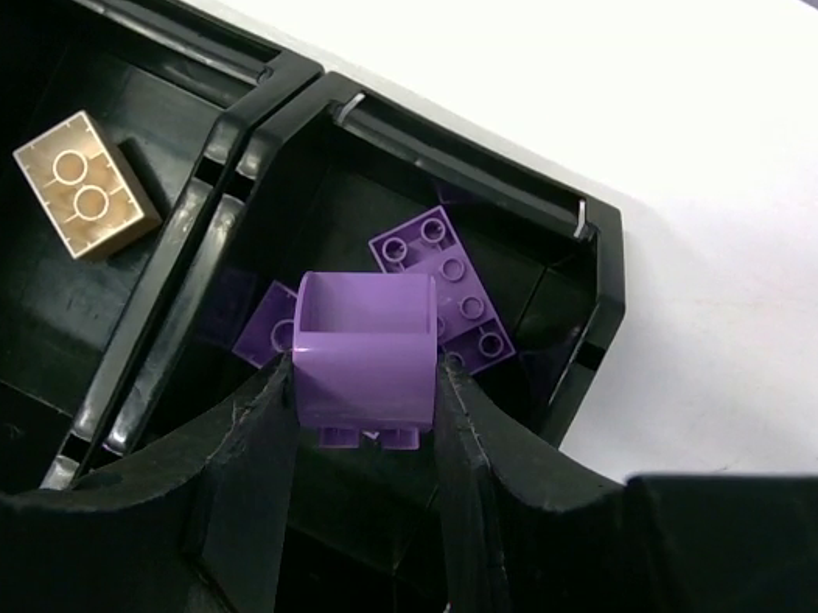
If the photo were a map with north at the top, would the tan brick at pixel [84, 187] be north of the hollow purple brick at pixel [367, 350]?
Yes
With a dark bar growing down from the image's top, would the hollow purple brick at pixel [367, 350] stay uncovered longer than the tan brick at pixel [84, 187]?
Yes
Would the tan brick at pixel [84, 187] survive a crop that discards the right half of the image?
Yes
